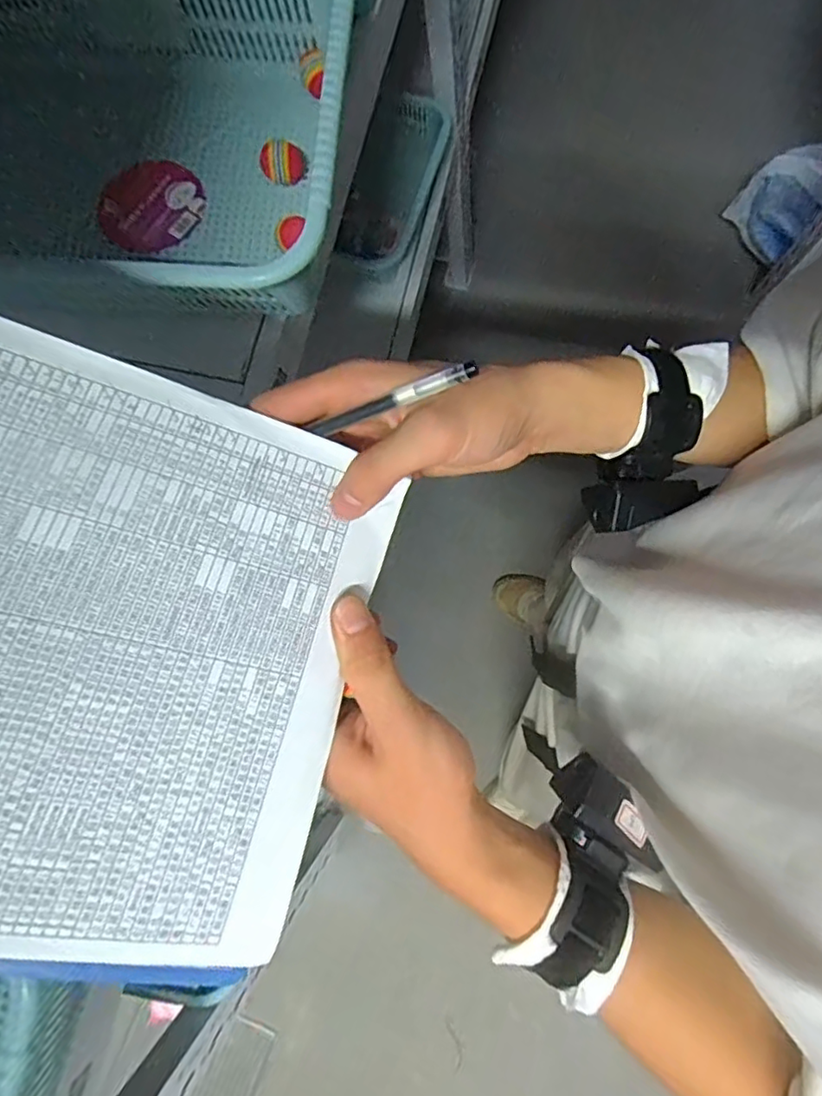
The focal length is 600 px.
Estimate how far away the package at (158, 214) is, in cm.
53.4
